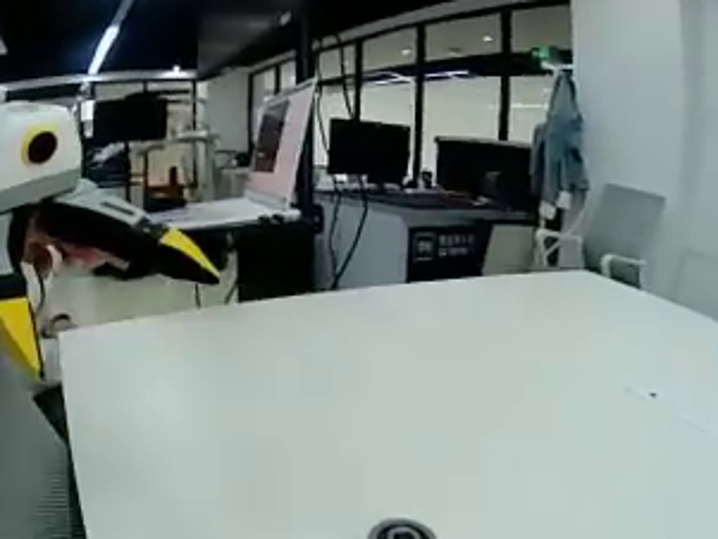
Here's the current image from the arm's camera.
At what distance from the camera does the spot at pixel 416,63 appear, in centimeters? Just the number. 414
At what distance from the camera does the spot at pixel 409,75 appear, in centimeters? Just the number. 423
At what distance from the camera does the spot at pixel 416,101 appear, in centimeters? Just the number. 420
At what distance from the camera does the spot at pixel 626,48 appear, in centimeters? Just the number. 212
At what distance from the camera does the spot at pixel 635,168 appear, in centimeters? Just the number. 216
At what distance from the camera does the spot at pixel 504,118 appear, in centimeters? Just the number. 355
